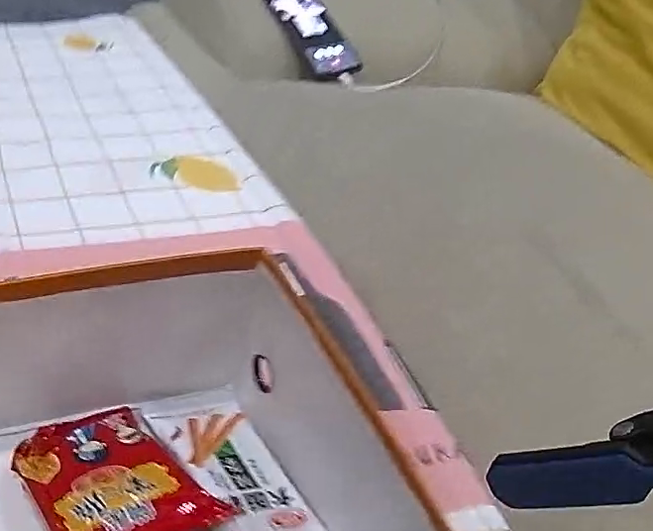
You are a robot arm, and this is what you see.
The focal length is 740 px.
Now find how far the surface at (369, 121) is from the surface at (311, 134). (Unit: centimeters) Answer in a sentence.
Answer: The surface at (369, 121) lies at a distance from the surface at (311, 134) of about 8.5 cm.
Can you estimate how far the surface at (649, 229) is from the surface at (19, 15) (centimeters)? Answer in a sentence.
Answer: The vector from the surface at (19, 15) to the surface at (649, 229) has a length of 187.1 cm.
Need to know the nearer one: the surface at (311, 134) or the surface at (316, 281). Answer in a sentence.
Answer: In this photo, of the surface at (311, 134) and the surface at (316, 281), the one closer to the camera is the surface at (316, 281).
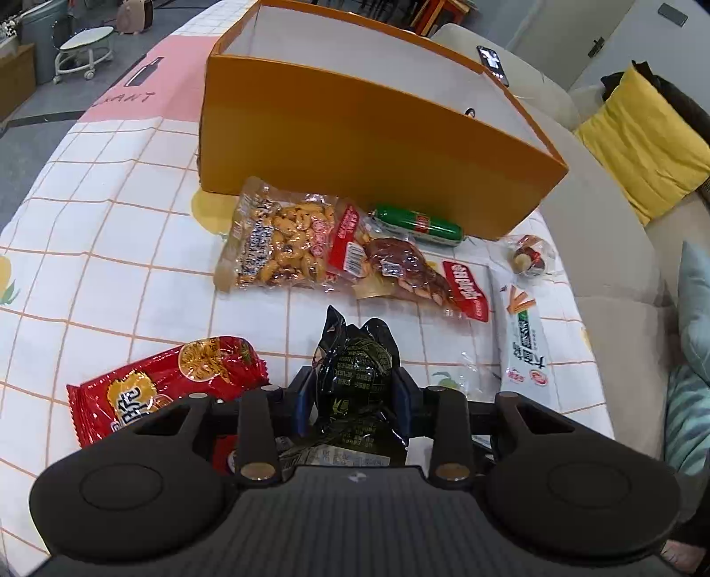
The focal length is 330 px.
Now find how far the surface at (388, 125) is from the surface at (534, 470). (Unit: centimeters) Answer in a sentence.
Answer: The surface at (388, 125) lies at a distance from the surface at (534, 470) of about 20.2 cm.
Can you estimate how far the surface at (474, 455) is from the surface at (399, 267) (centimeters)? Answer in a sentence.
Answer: The vector from the surface at (399, 267) to the surface at (474, 455) has a length of 16.9 cm.
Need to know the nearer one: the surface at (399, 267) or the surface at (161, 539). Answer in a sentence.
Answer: In this photo, of the surface at (399, 267) and the surface at (161, 539), the one closer to the camera is the surface at (161, 539).
